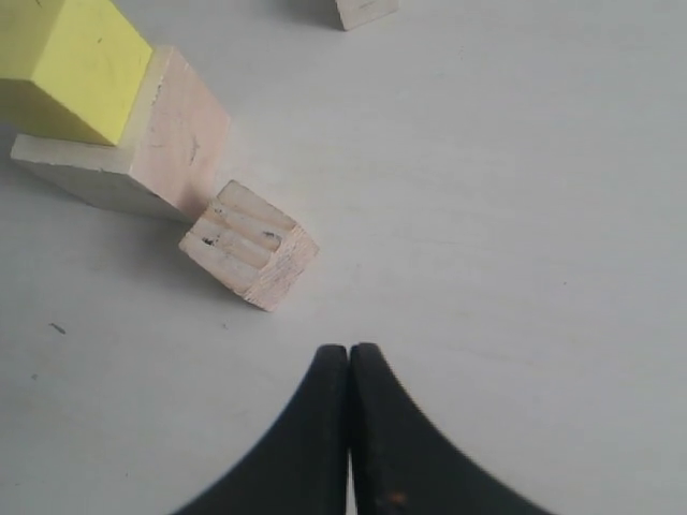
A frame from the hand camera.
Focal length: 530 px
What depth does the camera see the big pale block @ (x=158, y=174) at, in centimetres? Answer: 30.0
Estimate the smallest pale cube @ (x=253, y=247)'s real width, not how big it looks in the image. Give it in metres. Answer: 0.066
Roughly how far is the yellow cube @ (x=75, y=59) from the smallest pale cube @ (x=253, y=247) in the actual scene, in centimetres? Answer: 12.1
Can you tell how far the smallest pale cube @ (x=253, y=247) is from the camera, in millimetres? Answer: 284
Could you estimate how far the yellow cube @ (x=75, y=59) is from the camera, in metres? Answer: 0.247
